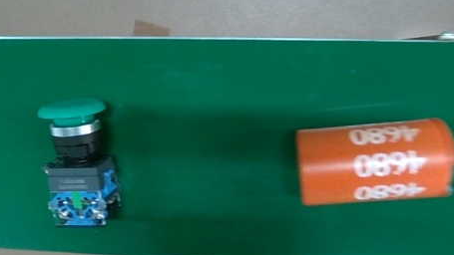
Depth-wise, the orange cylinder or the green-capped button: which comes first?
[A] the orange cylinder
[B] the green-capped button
[A] the orange cylinder

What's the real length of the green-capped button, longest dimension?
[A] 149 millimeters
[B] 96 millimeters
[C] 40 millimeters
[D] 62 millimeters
[C] 40 millimeters

